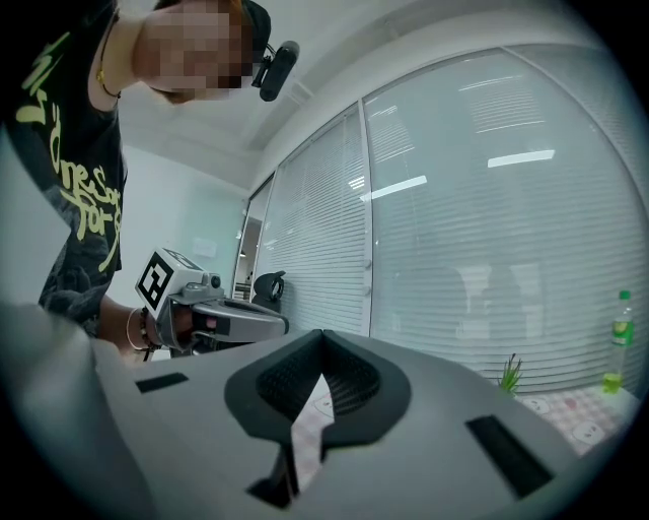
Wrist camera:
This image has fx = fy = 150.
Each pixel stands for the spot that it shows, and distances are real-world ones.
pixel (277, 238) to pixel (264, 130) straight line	229.0 cm.
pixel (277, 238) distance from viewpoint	111.6 cm.
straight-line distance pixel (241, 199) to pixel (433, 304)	250.9 cm.
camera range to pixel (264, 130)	203.4 cm.
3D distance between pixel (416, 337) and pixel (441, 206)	42.3 cm.
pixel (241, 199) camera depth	206.5 cm.
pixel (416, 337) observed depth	39.4 cm.
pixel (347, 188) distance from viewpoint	72.3 cm.
